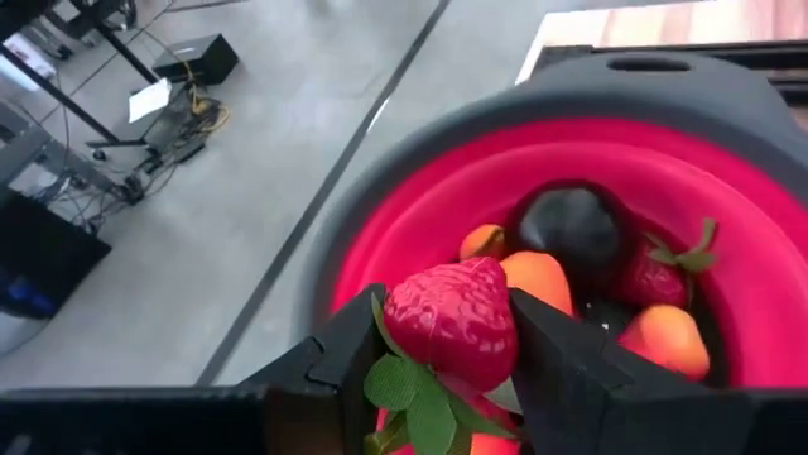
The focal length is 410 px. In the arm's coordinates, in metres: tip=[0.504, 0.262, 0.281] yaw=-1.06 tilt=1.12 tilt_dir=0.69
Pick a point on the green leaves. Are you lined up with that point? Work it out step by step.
Green leaves: pixel (410, 392)
Where the gripper would land, going straight down: (445, 302)
Error right in the picture ~ -0.006 m
Error up in the picture ~ -0.027 m
Picture right, in the arm's axes = (cos(yaw), sin(yaw)) = (cos(-1.06), sin(-1.06)) = (0.489, -0.872)
Picture up, in the arm's axes = (-sin(yaw), cos(yaw)) = (0.872, 0.489)
Move = error right * picture right + error up * picture up = -0.006 * (0.489, -0.872) + (-0.027) * (0.872, 0.489) = (-0.026, -0.008) m
Target = tip + move = (0.504, 0.262) + (-0.026, -0.008) = (0.478, 0.254) m
Distance to move = sqrt((-0.026)**2 + (-0.008)**2) = 0.027 m
Lined up (within 0.02 m)? 0.027 >= 0.02, so no
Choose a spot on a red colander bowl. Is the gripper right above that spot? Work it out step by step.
Red colander bowl: pixel (380, 215)
Where the gripper would land, going straight down: (445, 302)
Error right in the picture ~ -0.040 m
Error up in the picture ~ 0.081 m
Picture right, in the arm's axes = (cos(yaw), sin(yaw)) = (cos(-1.06), sin(-1.06)) = (0.489, -0.872)
Picture up, in the arm's axes = (-sin(yaw), cos(yaw)) = (0.872, 0.489)
Move = error right * picture right + error up * picture up = -0.040 * (0.489, -0.872) + 0.081 * (0.872, 0.489) = (0.051, 0.074) m
Target = tip + move = (0.504, 0.262) + (0.051, 0.074) = (0.555, 0.336) m
Distance to move = sqrt(0.051**2 + 0.074**2) = 0.090 m
Lined up (within 0.02 m)? 0.090 >= 0.02, so no
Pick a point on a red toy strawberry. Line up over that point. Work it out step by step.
Red toy strawberry: pixel (453, 317)
Where the gripper would land, going straight down: (445, 302)
Error right in the picture ~ 0.006 m
Error up in the picture ~ -0.016 m
Picture right, in the arm's axes = (cos(yaw), sin(yaw)) = (cos(-1.06), sin(-1.06)) = (0.489, -0.872)
Picture up, in the arm's axes = (-sin(yaw), cos(yaw)) = (0.872, 0.489)
Move = error right * picture right + error up * picture up = 0.006 * (0.489, -0.872) + (-0.016) * (0.872, 0.489) = (-0.011, -0.013) m
Target = tip + move = (0.504, 0.262) + (-0.011, -0.013) = (0.493, 0.249) m
Distance to move = sqrt((-0.011)**2 + (-0.013)**2) = 0.017 m
Lined up before moving (within 0.02 m)? 0.017 < 0.02, so yes
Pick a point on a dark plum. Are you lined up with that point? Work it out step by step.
Dark plum: pixel (575, 228)
Where the gripper would land, going straight down: (445, 302)
Error right in the picture ~ 0.045 m
Error up in the picture ~ 0.057 m
Picture right, in the arm's axes = (cos(yaw), sin(yaw)) = (cos(-1.06), sin(-1.06)) = (0.489, -0.872)
Picture up, in the arm's axes = (-sin(yaw), cos(yaw)) = (0.872, 0.489)
Move = error right * picture right + error up * picture up = 0.045 * (0.489, -0.872) + 0.057 * (0.872, 0.489) = (0.072, -0.011) m
Target = tip + move = (0.504, 0.262) + (0.072, -0.011) = (0.576, 0.251) m
Distance to move = sqrt(0.072**2 + (-0.011)**2) = 0.073 m
Lined up (within 0.02 m)? 0.073 >= 0.02, so no
